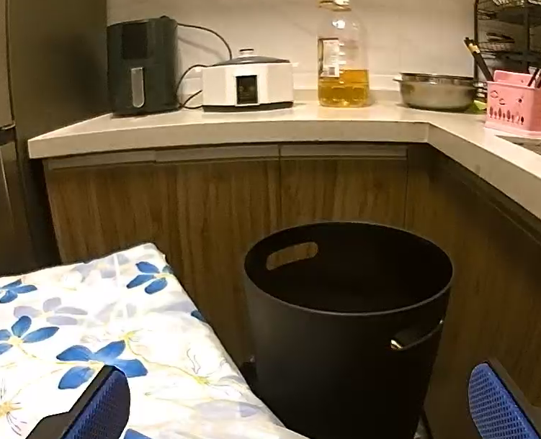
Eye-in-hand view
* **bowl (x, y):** (439, 91)
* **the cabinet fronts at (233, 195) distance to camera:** 40.3 inches
